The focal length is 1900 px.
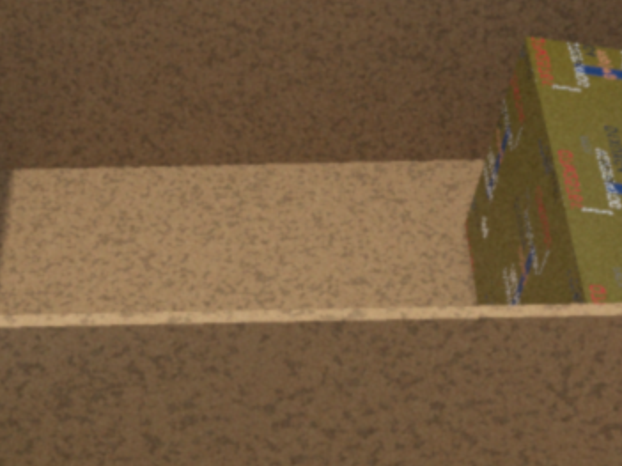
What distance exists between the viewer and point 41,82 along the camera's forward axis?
79.2cm

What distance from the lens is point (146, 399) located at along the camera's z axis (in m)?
0.503

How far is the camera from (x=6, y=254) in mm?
774

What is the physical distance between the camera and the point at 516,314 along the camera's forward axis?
0.491 meters

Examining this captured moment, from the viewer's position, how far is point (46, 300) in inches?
29.57
